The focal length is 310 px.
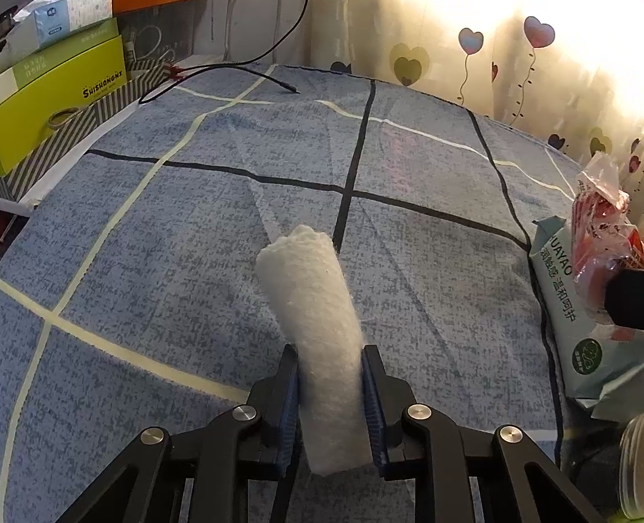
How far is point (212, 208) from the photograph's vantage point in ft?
0.664

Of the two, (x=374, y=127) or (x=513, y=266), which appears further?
(x=374, y=127)

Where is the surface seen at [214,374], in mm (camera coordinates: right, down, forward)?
(-53, 54, 135)

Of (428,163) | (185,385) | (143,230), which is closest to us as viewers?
(185,385)

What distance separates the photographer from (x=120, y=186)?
20.8 cm

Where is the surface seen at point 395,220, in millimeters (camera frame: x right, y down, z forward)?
(53, -30, 216)

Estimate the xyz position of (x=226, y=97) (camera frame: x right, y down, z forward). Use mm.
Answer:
(-117, -201, 322)

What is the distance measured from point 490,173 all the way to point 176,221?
1.032 ft

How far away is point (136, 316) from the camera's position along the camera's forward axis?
0.147 meters

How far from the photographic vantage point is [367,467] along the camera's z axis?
11.6 cm

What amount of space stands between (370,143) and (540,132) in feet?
1.496

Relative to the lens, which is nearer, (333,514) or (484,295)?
(333,514)

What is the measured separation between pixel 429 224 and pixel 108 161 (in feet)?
0.951

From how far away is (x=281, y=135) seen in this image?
27.1 cm

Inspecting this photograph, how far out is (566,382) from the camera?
0.471 feet

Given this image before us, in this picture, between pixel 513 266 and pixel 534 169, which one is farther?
pixel 534 169

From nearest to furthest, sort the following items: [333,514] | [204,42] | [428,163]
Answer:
[333,514] → [428,163] → [204,42]

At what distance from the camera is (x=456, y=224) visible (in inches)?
8.83

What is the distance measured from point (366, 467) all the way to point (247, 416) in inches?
3.07

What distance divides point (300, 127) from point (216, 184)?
0.117 meters

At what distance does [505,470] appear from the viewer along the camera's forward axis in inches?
1.94

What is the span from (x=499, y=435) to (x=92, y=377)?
0.181 meters

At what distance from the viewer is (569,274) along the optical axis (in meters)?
0.168
